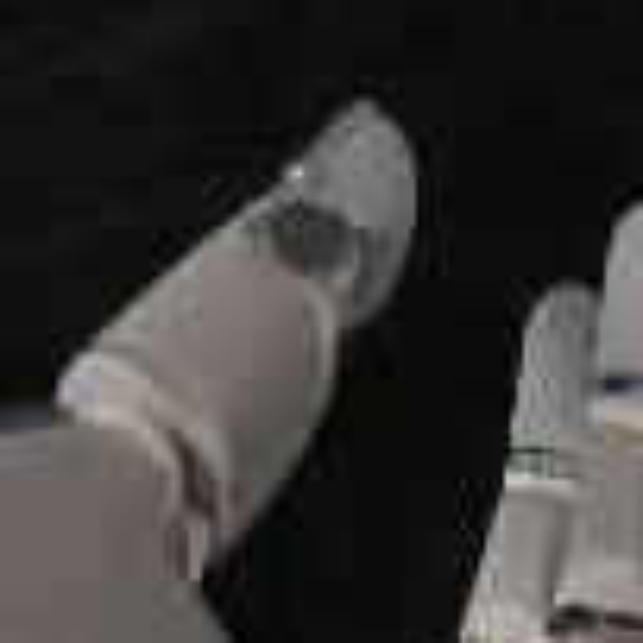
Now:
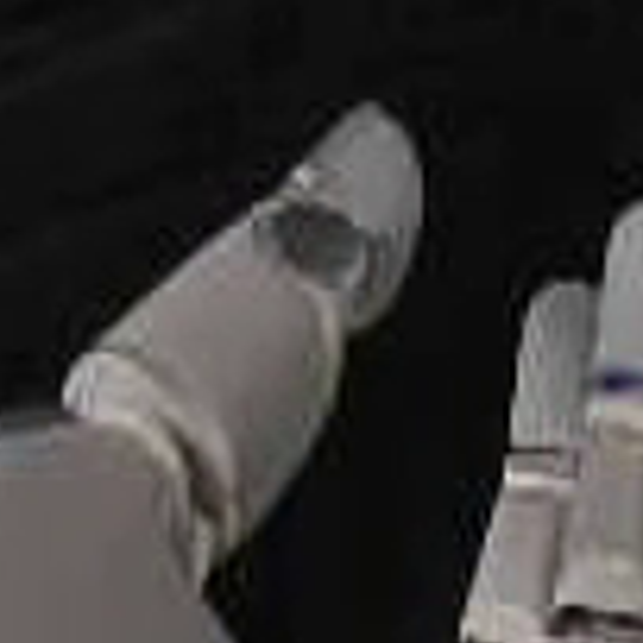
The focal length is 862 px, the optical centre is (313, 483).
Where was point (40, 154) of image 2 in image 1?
[43, 154]
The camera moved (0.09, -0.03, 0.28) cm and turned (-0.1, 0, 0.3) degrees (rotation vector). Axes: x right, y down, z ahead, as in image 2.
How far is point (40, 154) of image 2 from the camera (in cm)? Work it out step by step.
In image 1: (43, 154)
Lens distortion: too large to triangulate
Depth ≈ 122.2 cm
